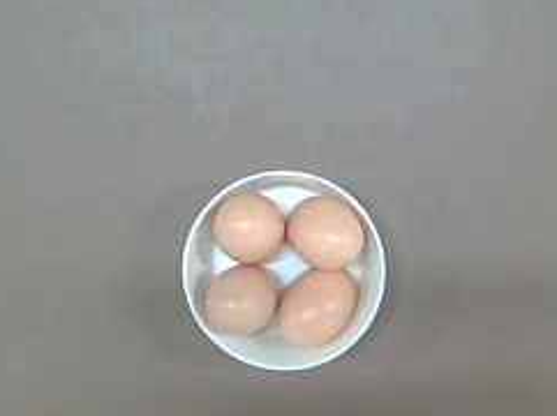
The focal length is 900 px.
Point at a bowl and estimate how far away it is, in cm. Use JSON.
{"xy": [287, 188], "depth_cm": 55.0}
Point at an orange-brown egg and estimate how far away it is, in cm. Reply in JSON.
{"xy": [241, 299], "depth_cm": 52.3}
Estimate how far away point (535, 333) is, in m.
0.577
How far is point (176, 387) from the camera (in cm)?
58.5
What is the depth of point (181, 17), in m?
0.548
